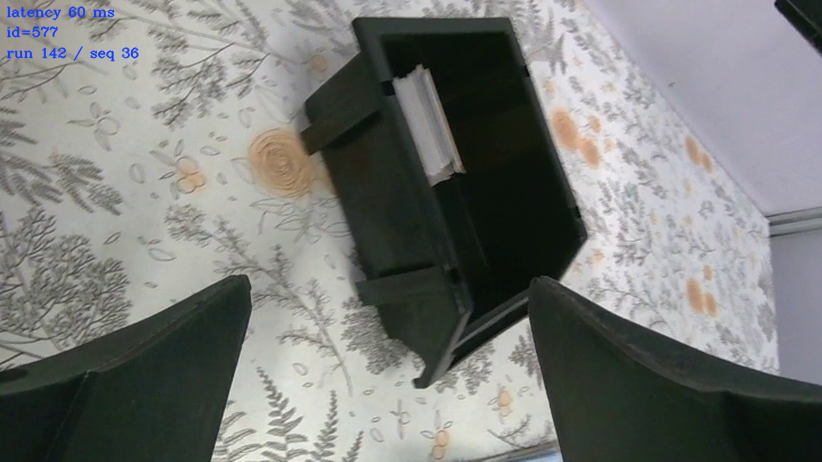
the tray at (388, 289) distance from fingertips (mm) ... 104
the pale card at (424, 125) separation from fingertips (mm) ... 120
